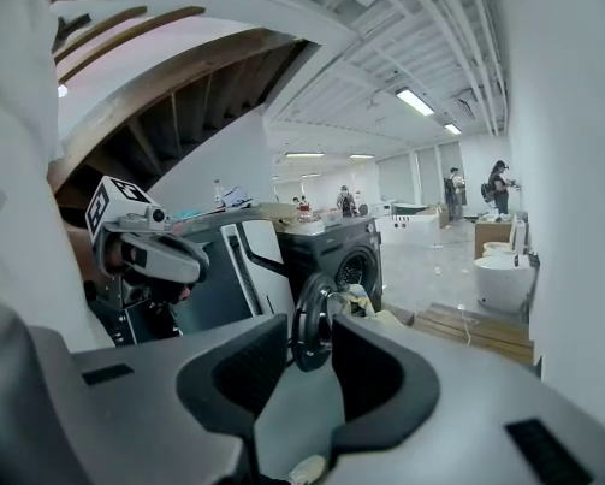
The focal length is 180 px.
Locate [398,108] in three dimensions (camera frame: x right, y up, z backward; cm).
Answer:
(184.8, 255.8, -272.4)

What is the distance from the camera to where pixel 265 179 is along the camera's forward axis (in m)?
2.250

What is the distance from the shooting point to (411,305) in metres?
1.830

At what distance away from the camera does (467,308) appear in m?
1.451

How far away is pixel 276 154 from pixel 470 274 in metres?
4.632

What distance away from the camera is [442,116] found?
9.411 ft

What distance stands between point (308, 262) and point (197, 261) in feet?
3.048

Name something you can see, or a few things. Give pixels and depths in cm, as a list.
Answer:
- grey front-loading washing machine [338, 248]: 110.1 cm

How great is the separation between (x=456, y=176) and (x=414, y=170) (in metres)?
1.251

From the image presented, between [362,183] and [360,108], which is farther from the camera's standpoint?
[362,183]

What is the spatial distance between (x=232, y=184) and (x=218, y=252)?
1.470 meters

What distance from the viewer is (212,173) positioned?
1848 mm

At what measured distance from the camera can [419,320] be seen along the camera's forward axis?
1349 mm

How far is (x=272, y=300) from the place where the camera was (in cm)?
99.5

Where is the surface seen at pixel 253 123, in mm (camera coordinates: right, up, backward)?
(-649, 1527, -2037)

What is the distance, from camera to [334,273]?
3.640 ft

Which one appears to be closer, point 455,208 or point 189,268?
point 189,268
